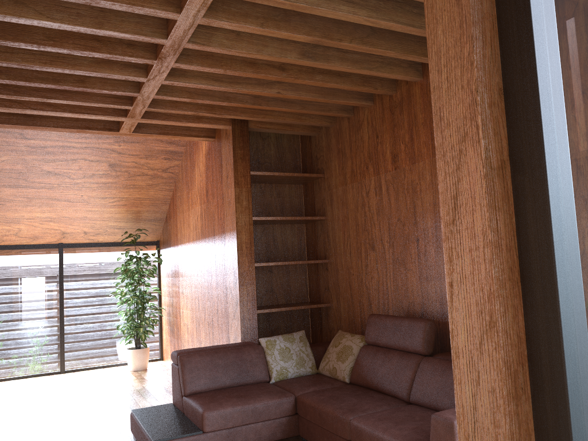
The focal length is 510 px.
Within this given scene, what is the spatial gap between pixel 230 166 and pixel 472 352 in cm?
359

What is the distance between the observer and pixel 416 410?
2.70m

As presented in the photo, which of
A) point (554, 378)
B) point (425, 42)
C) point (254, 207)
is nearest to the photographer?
point (554, 378)

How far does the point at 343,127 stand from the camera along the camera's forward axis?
13.8 feet

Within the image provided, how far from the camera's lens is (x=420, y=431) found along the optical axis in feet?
7.80

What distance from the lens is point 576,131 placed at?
707 millimetres

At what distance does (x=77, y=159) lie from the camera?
5198mm

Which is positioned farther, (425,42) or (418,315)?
(418,315)

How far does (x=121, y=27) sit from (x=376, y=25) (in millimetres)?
1255

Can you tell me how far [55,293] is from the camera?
20.2 feet

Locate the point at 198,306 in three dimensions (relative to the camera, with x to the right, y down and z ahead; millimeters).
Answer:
(-1032, 827, 5081)

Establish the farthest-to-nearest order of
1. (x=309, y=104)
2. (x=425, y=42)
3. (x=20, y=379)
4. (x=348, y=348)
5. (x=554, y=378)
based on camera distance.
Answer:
(x=20, y=379), (x=309, y=104), (x=348, y=348), (x=425, y=42), (x=554, y=378)

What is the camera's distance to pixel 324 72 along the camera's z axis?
3323 millimetres

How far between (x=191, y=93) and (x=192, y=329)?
108 inches

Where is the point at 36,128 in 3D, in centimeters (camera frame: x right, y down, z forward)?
(-207, -74, 396)

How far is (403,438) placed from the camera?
2334mm

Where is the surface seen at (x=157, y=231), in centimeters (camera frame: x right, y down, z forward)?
(-187, 11, 658)

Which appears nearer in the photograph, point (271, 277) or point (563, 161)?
point (563, 161)

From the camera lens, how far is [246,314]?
4.06 metres

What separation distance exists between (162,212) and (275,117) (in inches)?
109

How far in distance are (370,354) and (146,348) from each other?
3.57m

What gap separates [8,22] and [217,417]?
239 cm

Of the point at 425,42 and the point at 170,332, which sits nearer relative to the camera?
the point at 425,42
